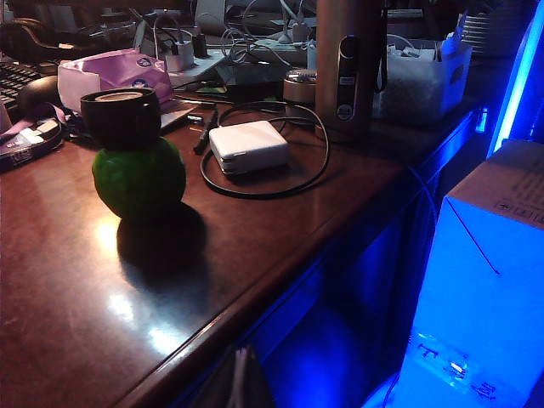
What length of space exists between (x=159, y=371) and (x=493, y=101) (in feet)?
2.186

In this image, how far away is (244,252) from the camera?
1.048 ft

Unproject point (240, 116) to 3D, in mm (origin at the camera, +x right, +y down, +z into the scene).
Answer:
(-59, -138, 615)

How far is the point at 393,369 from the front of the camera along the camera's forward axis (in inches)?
39.08

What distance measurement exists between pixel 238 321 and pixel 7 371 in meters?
0.141

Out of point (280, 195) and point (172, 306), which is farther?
point (280, 195)

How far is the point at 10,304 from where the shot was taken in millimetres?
278

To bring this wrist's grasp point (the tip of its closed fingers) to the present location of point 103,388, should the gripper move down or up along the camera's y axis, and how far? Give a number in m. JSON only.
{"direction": "down", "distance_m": 0.068}

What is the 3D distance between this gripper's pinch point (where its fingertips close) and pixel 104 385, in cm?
16.8

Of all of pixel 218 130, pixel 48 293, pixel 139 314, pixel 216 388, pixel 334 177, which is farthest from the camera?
pixel 218 130

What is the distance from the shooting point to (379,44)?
0.458 meters

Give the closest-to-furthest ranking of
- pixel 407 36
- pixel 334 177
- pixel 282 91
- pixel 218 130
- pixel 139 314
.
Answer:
pixel 139 314 → pixel 334 177 → pixel 218 130 → pixel 282 91 → pixel 407 36

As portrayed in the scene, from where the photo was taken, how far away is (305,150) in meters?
0.492

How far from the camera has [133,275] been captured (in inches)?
11.84

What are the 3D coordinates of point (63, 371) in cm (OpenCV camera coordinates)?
(-12.7, 10.0, 23.0)

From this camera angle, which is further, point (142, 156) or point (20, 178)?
point (20, 178)

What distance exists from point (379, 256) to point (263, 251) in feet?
1.657

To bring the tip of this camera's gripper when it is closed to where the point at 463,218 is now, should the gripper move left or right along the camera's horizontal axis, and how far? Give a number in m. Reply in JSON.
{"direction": "right", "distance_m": 0.167}

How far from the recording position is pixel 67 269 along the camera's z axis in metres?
0.310

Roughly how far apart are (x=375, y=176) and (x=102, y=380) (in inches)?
12.57

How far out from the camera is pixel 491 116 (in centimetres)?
65.8

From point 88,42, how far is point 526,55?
0.909m

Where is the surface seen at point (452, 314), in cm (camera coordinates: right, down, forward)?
(16.9, 10.8, 37.3)

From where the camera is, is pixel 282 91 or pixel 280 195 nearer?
pixel 280 195

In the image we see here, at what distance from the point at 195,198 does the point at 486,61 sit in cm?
77.9

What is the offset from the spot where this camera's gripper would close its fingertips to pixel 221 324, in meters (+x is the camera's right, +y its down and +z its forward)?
(-0.028, 0.044, 0.162)

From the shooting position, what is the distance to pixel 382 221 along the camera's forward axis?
416 mm
